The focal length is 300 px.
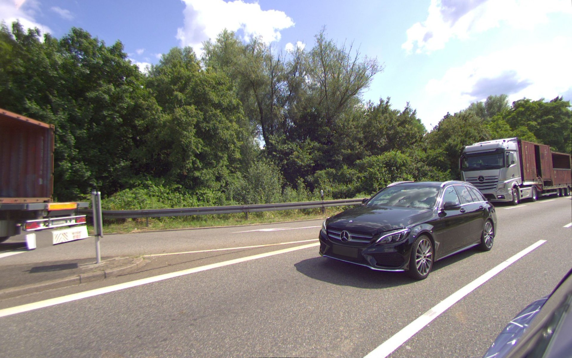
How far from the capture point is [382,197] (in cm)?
629

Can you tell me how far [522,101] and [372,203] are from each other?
57.8 metres

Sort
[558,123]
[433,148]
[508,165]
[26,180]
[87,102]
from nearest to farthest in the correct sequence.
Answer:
[26,180]
[508,165]
[87,102]
[433,148]
[558,123]

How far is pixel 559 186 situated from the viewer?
874 inches

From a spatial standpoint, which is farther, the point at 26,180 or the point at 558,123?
the point at 558,123

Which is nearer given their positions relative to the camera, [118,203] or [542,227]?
[542,227]

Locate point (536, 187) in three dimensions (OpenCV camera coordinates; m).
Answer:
(16.48, 0.74, 19.18)

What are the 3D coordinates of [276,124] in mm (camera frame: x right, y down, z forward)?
(-574, -5322, 32181)

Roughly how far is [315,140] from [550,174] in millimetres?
20088

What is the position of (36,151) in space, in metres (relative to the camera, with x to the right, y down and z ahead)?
(-8.48, -0.79, 10.19)

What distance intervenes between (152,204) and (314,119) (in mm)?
22418

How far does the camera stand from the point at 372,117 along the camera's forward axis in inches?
1129

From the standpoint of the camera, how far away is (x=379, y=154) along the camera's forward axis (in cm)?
2755

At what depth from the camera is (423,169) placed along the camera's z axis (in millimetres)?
25733

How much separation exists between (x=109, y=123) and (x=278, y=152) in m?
15.3

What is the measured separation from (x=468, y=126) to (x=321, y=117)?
16.1 metres

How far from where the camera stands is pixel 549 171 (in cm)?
2120

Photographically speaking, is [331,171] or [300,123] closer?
[331,171]

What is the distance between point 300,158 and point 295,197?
1016 cm

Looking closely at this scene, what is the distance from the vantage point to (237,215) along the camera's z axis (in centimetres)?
1340

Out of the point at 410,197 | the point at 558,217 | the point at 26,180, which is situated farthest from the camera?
the point at 558,217

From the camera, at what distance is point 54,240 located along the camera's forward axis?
8332mm

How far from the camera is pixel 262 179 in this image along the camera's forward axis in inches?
816
